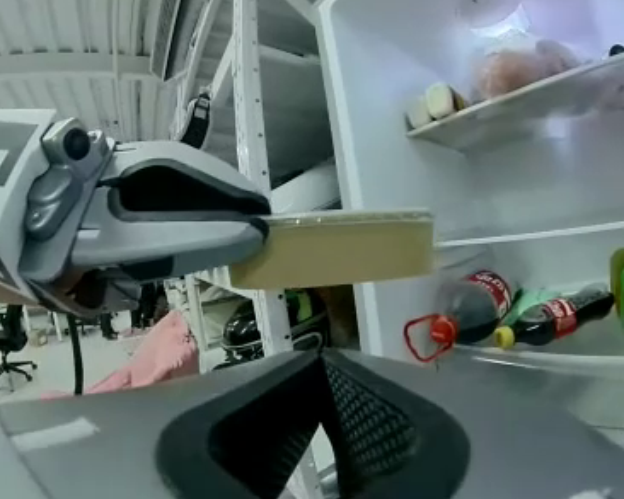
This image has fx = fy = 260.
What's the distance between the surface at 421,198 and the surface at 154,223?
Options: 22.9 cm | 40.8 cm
40.8 cm
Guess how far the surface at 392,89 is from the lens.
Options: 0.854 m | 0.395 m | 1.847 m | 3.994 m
0.395 m
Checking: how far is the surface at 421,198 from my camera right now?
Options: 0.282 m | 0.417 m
0.417 m
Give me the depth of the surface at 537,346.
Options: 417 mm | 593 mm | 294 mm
294 mm
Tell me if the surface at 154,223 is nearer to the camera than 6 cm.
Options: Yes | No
No
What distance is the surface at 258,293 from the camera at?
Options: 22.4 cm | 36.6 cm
36.6 cm
